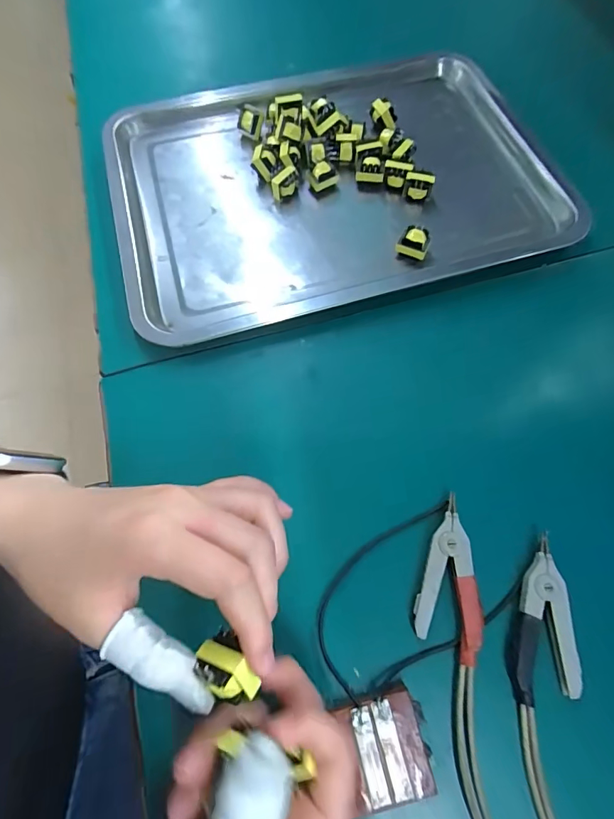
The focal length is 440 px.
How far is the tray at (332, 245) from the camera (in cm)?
39.1
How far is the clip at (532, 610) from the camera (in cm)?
26.1
